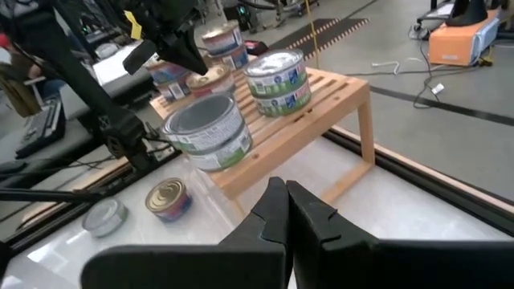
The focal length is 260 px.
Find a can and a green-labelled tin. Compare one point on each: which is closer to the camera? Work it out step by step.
Can: pixel (169, 201), depth ≈ 50.4 cm
Green-labelled tin: pixel (275, 72), depth ≈ 32.8 cm
Depths: 32.8 < 50.4
Answer: green-labelled tin
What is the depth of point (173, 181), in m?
0.548
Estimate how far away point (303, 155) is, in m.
0.551
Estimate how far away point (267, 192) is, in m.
0.092
